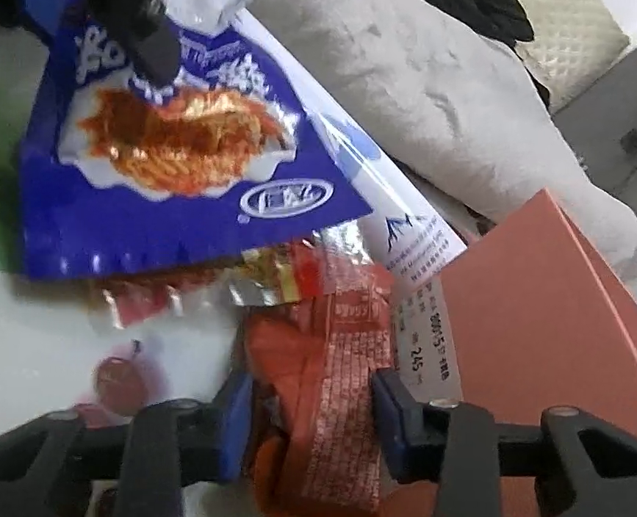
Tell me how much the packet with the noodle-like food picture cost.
I can't tell what the packet cost from the photo.
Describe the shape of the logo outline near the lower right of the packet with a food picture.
An oval
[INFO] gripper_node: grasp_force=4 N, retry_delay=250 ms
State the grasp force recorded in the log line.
4 N
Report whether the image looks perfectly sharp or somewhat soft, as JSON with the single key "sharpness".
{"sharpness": "somewhat soft"}
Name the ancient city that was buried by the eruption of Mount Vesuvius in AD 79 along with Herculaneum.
Pompeii
Let me know the depth of the blue packet at (x=182, y=162). Report lengths in millimetres. Roughly is fine. Just the number.
192
